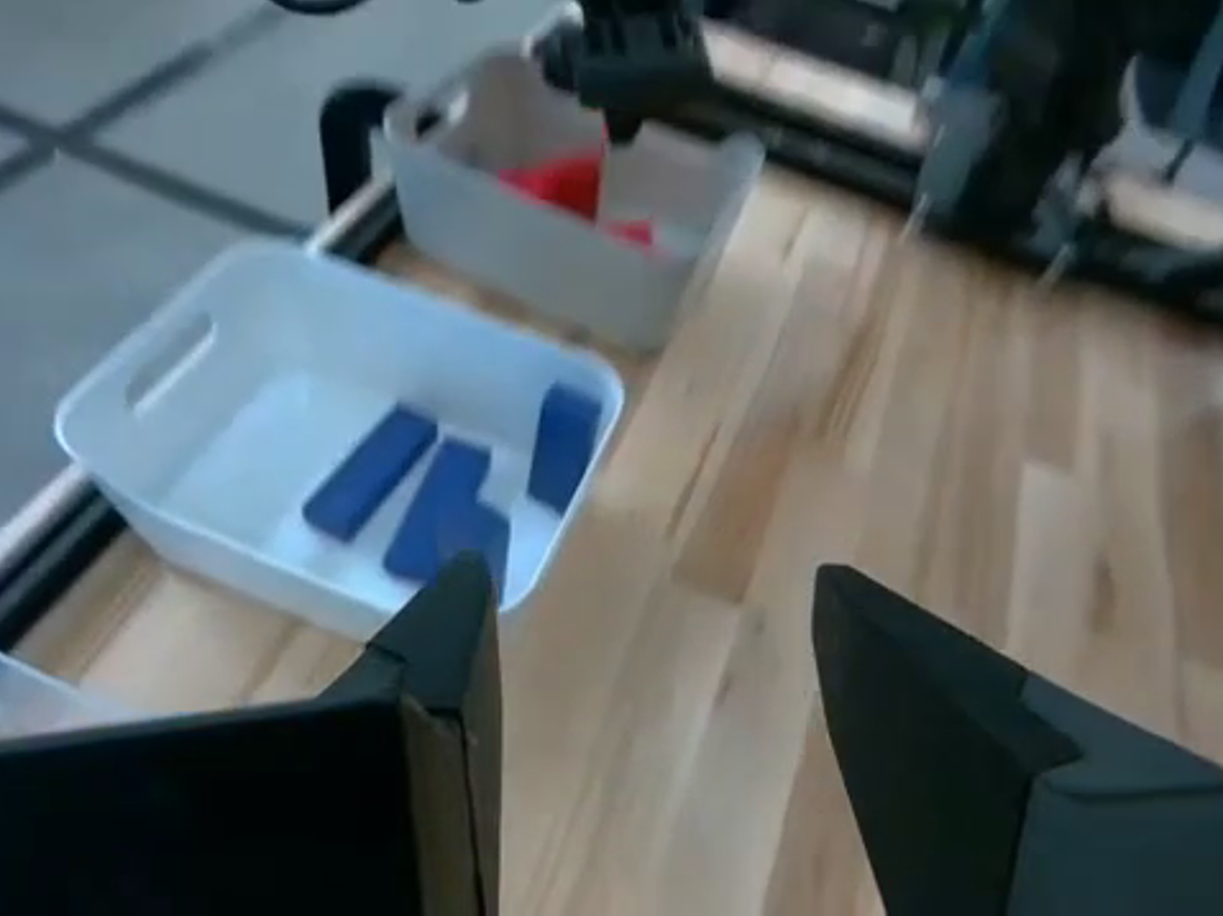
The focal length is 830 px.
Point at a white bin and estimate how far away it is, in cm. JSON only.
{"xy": [223, 408], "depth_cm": 40.7}
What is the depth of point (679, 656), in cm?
38.7
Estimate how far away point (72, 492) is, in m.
0.368
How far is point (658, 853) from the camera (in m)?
0.333
